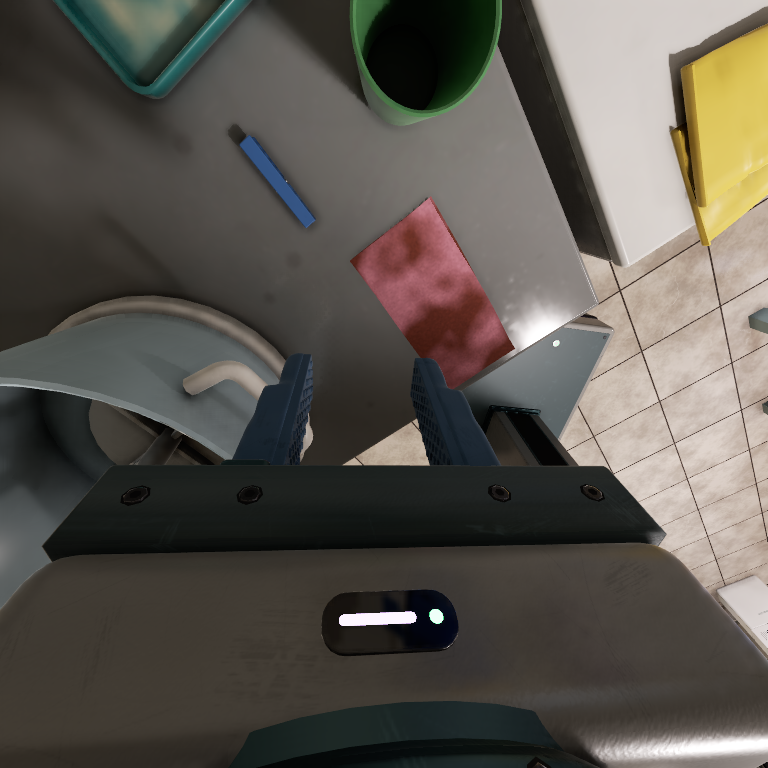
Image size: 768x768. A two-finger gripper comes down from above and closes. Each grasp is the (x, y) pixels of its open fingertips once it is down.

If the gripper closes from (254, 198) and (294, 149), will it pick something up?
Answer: Yes

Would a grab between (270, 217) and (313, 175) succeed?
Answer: Yes

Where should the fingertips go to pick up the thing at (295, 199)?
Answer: [[266, 198], [297, 169]]

